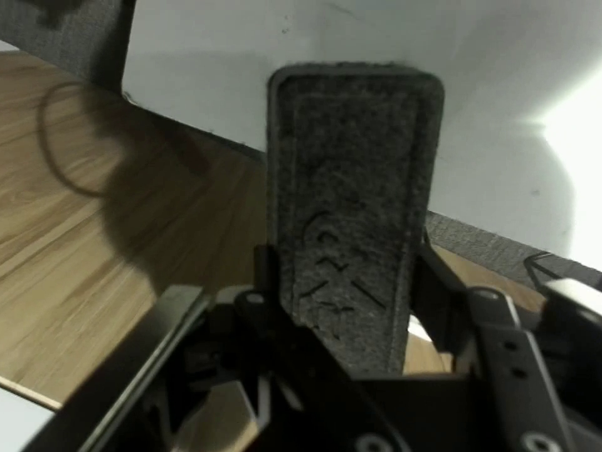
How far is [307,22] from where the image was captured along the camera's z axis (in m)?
0.204

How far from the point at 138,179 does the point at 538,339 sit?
0.760m

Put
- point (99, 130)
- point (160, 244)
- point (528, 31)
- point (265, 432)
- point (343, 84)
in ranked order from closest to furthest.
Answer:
point (265, 432), point (343, 84), point (528, 31), point (160, 244), point (99, 130)

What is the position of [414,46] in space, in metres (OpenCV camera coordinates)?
(0.049, -0.078, 0.205)

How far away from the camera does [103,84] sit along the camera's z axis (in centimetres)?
114.6

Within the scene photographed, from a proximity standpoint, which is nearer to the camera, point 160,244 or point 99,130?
point 160,244

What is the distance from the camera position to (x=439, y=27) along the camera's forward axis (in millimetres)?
201

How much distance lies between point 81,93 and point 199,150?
0.314 metres

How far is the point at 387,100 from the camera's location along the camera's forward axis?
0.470 ft

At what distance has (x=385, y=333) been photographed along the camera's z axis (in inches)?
6.63

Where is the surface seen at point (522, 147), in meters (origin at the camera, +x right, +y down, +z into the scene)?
(0.099, -0.036, 0.217)

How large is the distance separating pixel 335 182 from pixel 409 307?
52mm

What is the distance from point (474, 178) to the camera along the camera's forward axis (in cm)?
22.4

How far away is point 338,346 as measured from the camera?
0.172 meters

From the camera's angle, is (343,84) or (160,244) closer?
(343,84)

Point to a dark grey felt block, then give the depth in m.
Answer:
(353, 144), 0.148 m

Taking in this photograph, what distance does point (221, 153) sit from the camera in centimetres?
110.4

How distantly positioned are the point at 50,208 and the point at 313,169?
0.561 metres
